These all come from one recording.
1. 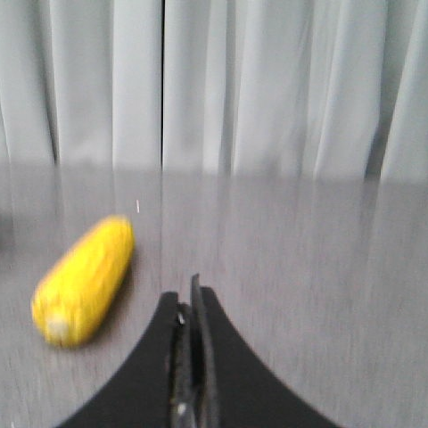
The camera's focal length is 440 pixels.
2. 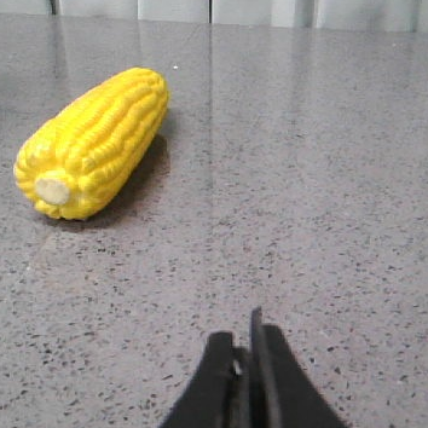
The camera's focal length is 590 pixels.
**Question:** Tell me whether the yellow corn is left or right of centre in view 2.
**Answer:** Left.

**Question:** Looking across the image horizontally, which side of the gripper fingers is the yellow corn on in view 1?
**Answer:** Left.

